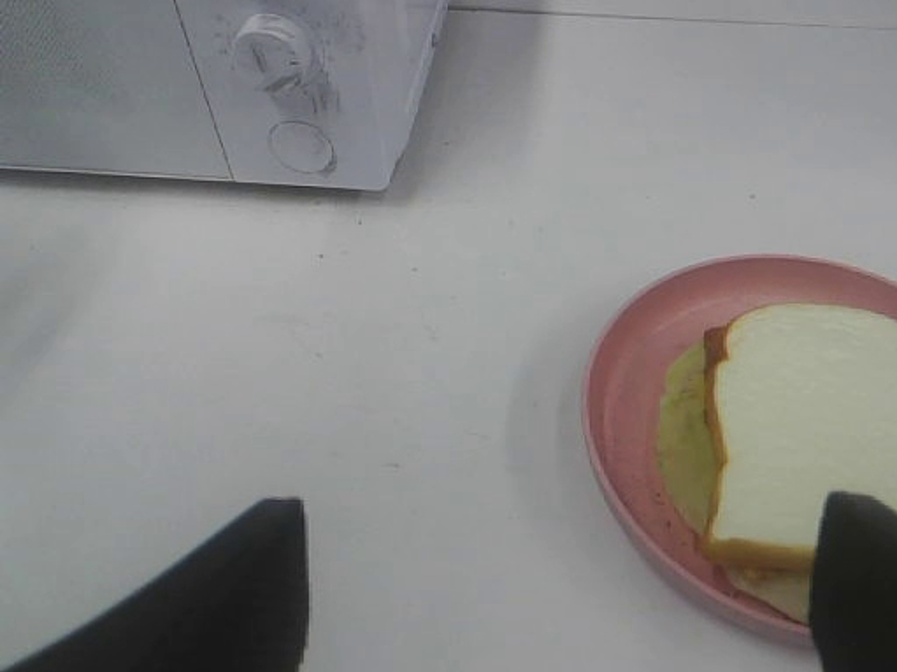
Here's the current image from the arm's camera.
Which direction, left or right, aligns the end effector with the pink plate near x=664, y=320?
Right
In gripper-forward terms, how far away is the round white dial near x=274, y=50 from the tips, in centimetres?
About 36.2 cm
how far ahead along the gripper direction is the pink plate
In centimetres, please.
About 33.0 cm
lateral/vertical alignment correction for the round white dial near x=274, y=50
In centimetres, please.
13.5 cm to the left, then 4.6 cm up
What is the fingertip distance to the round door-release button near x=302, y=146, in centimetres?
About 43.3 cm
